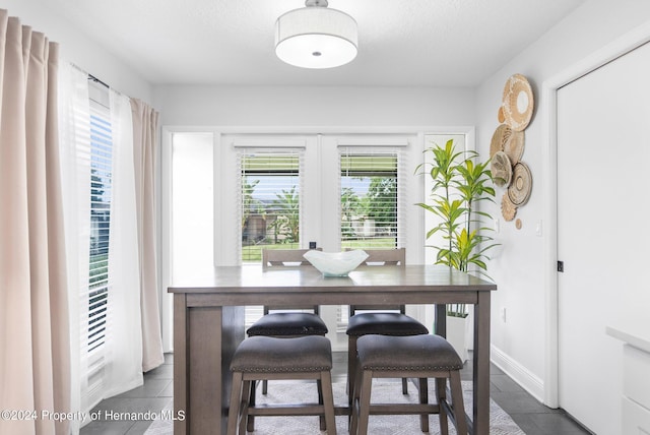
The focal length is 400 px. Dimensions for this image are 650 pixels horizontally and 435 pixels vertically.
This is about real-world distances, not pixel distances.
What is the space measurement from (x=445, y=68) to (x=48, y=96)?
9.46 feet

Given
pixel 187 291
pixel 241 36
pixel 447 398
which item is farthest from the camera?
pixel 241 36

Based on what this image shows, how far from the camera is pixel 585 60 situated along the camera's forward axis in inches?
91.0

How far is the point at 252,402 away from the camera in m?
2.43

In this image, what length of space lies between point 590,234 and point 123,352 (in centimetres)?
327

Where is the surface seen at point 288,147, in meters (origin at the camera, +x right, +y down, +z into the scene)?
(-0.35, -0.68, 3.90)

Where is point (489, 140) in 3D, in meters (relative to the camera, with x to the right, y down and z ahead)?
(1.49, -0.70, 3.62)

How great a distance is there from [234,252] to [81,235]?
151cm

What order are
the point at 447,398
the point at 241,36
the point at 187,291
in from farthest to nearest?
1. the point at 241,36
2. the point at 447,398
3. the point at 187,291

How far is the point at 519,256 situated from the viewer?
3.11 m

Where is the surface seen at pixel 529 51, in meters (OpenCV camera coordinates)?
(1.51, -1.22, 2.93)

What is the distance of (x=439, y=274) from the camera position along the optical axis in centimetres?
219

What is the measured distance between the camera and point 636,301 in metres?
2.02

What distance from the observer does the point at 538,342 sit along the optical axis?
9.32 feet

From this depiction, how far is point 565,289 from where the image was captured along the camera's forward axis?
2598mm

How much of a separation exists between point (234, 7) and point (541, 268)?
2.66m

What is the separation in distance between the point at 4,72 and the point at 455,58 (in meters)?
2.93

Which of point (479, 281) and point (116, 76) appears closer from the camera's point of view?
point (479, 281)

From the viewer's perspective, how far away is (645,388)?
4.20ft

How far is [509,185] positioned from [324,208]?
1.65 m

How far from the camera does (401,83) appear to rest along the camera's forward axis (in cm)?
377

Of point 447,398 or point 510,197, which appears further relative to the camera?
point 510,197

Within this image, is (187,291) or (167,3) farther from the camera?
(167,3)
